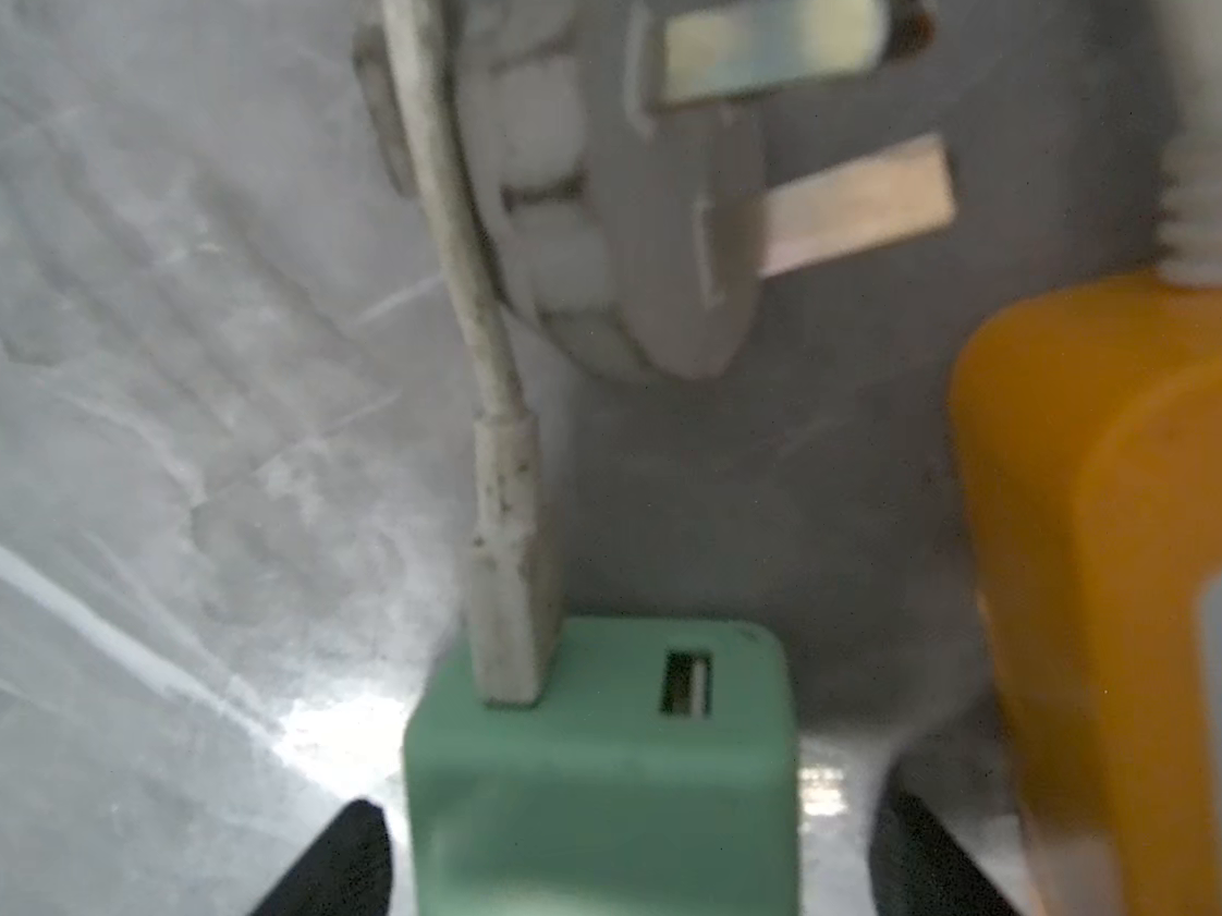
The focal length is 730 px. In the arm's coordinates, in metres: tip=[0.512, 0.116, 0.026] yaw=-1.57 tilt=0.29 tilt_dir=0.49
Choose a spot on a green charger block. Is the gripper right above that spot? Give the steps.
Green charger block: pixel (601, 810)
Going straight down, the gripper lands at: (614, 841)
Gap right in the image ~ 0.002 m
Gap up in the image ~ 0.021 m
Image right, in the arm's axes = (cos(yaw), sin(yaw)) = (cos(-1.57), sin(-1.57)) = (0.001, -1.000)
Image up, in the arm's axes = (-sin(yaw), cos(yaw)) = (1.000, 0.001)
Move = gap right * image right + gap up * image up = 0.002 * (0.001, -1.000) + 0.021 * (1.000, 0.001) = (0.021, -0.002) m
Target = tip + move = (0.512, 0.116) + (0.021, -0.002) = (0.533, 0.114) m
Distance to move = sqrt(0.021**2 + (-0.002)**2) = 0.021 m
Lined up (within 0.02 m)? 0.021 >= 0.02, so no
